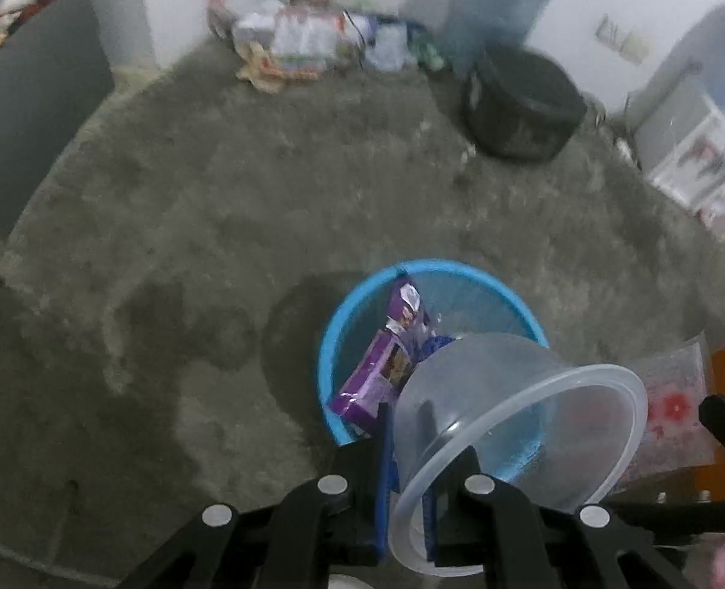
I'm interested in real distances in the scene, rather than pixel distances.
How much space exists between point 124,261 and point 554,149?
936 mm

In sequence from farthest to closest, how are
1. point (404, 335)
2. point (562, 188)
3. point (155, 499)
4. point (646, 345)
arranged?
1. point (562, 188)
2. point (646, 345)
3. point (155, 499)
4. point (404, 335)

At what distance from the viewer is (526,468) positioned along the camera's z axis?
13.7cm

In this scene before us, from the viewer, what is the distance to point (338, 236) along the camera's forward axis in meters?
0.658

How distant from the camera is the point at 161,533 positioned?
435 mm

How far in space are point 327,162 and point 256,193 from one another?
0.157m

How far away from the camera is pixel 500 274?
26.00 inches

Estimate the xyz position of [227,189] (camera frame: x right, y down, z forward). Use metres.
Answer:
(-0.270, -0.208, 0.681)

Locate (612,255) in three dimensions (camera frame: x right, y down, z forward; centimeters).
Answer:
(57.3, -10.2, 72.0)

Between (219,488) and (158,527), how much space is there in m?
0.140

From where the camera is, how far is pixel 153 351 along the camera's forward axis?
0.548 m

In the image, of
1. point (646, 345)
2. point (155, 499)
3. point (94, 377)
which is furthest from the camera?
point (646, 345)

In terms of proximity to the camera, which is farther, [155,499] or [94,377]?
[94,377]

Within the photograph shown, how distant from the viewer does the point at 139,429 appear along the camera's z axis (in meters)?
0.497

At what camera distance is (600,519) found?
53 mm

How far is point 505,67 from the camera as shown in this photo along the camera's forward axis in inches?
25.46

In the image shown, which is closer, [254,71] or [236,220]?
[236,220]

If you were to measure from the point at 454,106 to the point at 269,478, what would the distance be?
2.988ft

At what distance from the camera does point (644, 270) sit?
0.719 meters

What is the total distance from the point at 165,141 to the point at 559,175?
0.948m

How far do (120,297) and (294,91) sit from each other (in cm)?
61.2

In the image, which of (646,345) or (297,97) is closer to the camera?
(646,345)

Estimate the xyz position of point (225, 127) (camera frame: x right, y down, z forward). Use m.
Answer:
(-0.320, -0.381, 0.751)
